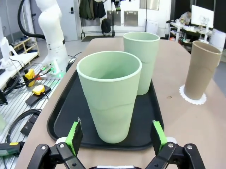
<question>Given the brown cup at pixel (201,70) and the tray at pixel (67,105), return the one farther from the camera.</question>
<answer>The tray.</answer>
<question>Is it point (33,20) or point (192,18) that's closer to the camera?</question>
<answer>Point (192,18).</answer>
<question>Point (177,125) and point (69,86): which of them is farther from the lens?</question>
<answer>Point (69,86).</answer>
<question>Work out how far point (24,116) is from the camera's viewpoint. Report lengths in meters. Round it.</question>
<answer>0.46m.</answer>
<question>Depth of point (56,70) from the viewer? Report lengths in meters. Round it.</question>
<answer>0.70m.</answer>
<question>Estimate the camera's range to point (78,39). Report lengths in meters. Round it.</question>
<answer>3.83m.</answer>
